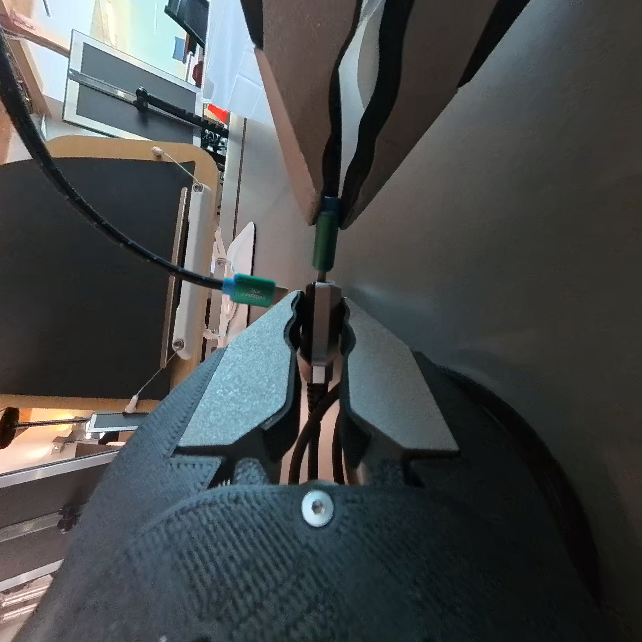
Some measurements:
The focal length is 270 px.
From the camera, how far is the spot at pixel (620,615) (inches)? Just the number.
3.1
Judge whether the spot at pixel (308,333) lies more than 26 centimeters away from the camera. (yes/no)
no
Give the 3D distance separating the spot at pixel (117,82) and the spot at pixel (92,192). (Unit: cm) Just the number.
66.0
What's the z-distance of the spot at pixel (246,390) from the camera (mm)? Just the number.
78
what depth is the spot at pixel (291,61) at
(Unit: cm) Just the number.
7.6
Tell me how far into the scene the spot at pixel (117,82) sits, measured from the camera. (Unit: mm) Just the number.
712
